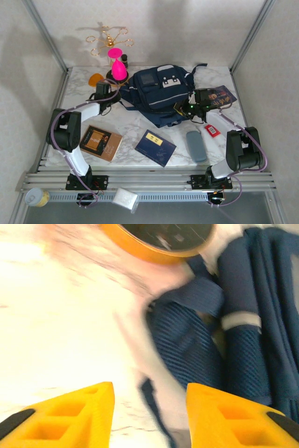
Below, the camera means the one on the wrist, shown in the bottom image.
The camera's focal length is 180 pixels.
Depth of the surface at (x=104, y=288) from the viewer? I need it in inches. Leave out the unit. 6.5
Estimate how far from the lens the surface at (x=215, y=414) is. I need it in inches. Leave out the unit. 2.5
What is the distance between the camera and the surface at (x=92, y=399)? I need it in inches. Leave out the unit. 2.9
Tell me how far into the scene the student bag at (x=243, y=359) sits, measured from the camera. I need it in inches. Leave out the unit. 6.2
